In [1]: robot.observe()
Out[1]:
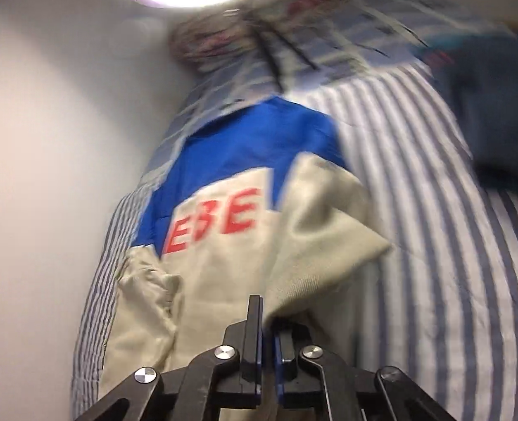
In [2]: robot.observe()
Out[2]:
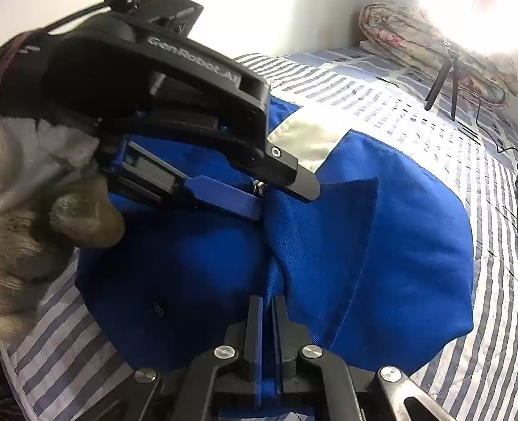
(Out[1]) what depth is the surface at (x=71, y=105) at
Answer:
48.1cm
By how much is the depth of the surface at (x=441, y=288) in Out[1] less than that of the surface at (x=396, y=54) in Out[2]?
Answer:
67.2cm
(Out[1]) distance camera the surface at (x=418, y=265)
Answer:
16.3cm
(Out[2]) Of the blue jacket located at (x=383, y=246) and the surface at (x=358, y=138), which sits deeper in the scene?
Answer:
the surface at (x=358, y=138)
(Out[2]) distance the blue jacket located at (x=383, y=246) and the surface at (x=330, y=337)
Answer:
6.1cm
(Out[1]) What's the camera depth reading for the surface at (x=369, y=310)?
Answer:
16.6cm
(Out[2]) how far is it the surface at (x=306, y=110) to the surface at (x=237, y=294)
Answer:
18.9cm
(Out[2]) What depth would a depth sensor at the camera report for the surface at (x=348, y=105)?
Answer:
41.0cm
